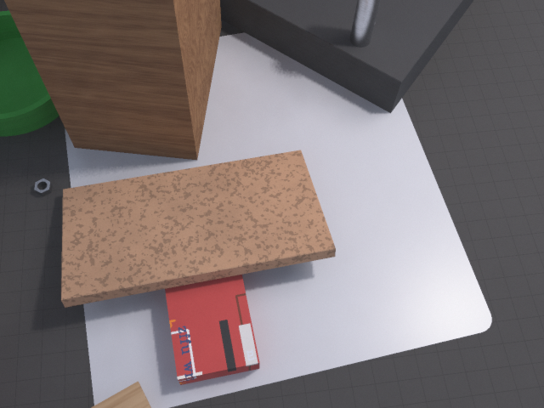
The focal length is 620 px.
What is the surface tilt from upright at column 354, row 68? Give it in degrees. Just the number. 0
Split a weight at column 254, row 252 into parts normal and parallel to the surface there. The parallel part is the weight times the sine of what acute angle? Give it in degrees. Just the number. 14
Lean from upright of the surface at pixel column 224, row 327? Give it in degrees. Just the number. 90
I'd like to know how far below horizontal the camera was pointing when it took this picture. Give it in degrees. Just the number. 63
